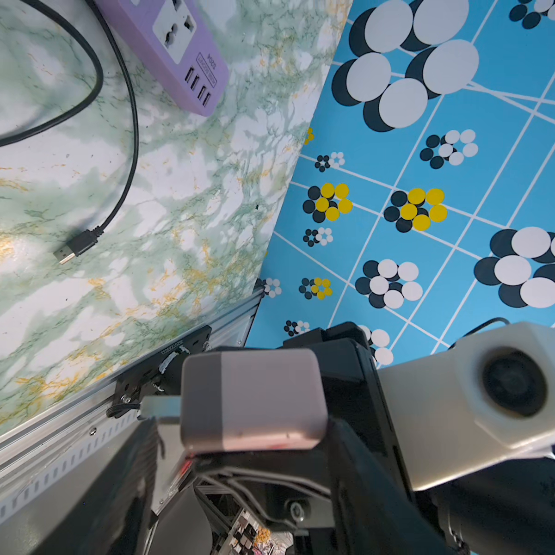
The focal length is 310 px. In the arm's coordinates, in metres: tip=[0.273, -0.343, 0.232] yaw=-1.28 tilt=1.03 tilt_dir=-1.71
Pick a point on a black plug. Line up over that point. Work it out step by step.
Black plug: at (84, 239)
Where the gripper would land: (232, 434)
Error right in the picture: about 0.065 m, ignoring height (the point only appears left of the landing spot because of the viewpoint)
Error up in the picture: about -0.077 m, ignoring height (the point only appears above the landing spot because of the viewpoint)
Picture right, in the arm's axes = (cos(yaw), sin(yaw)) = (cos(-1.28), sin(-1.28)) = (0.287, -0.958)
Picture up, in the arm's axes = (-sin(yaw), cos(yaw)) = (0.958, 0.287)
Move = error right * picture right + error up * picture up = 0.065 * (0.287, -0.958) + (-0.077) * (0.958, 0.287) = (-0.055, -0.084) m
Goal = tip + move = (0.273, -0.343) + (-0.055, -0.084) = (0.218, -0.427) m
Length of the move = sqrt((-0.055)^2 + (-0.084)^2) = 0.100 m
Lined up to begin with (within 0.02 m)? 0.100 >= 0.02, so no
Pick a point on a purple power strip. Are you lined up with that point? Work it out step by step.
Purple power strip: at (161, 27)
Where the gripper would land: (232, 434)
Error right in the picture: about 0.164 m, ignoring height (the point only appears left of the landing spot because of the viewpoint)
Error up in the picture: about 0.047 m
Picture right, in the arm's axes = (cos(yaw), sin(yaw)) = (cos(-1.28), sin(-1.28)) = (0.287, -0.958)
Picture up, in the arm's axes = (-sin(yaw), cos(yaw)) = (0.958, 0.287)
Move = error right * picture right + error up * picture up = 0.164 * (0.287, -0.958) + 0.047 * (0.958, 0.287) = (0.092, -0.144) m
Goal = tip + move = (0.273, -0.343) + (0.092, -0.144) = (0.365, -0.487) m
Length of the move = sqrt(0.092^2 + (-0.144)^2) = 0.171 m
Lined up (within 0.02 m)? 0.171 >= 0.02, so no
